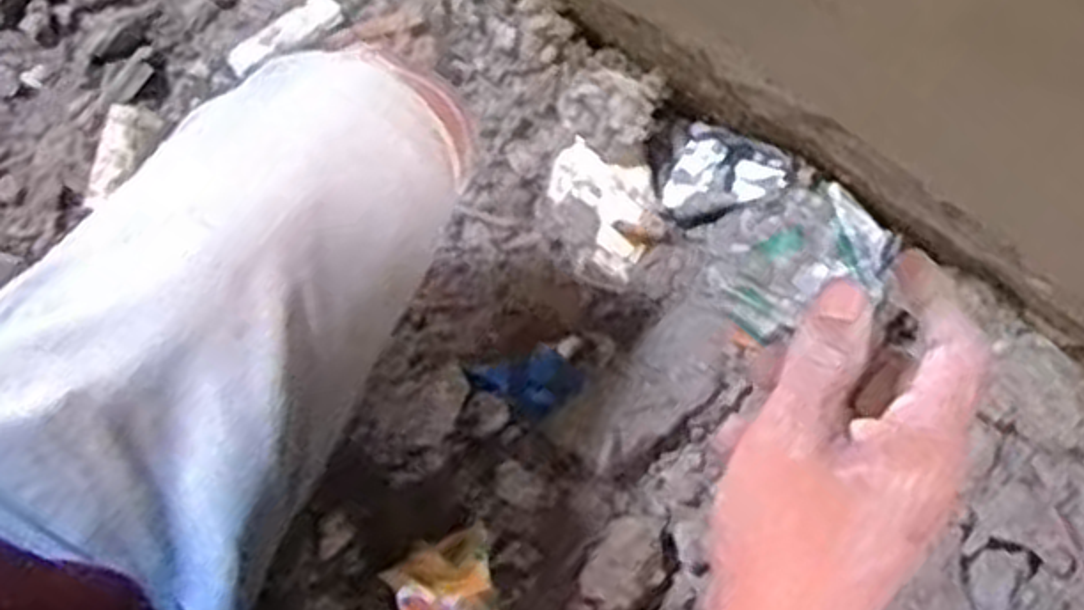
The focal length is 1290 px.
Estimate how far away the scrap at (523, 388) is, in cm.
85.1
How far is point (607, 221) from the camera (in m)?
0.907
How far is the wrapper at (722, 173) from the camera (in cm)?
88.4
